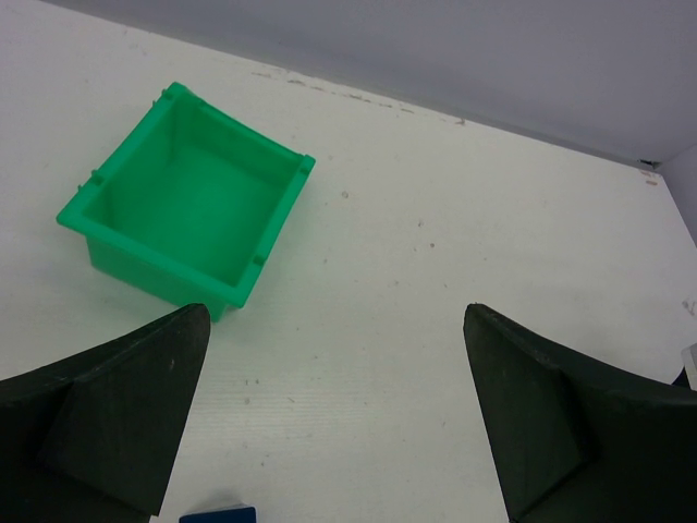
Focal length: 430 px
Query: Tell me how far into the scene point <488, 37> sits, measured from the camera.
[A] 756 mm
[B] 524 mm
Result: B
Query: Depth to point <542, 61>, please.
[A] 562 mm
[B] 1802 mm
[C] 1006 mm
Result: A
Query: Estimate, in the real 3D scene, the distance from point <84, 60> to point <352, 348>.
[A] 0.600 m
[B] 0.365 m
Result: B
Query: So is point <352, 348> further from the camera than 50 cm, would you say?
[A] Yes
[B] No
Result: B
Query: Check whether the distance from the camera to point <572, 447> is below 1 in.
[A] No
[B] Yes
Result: A
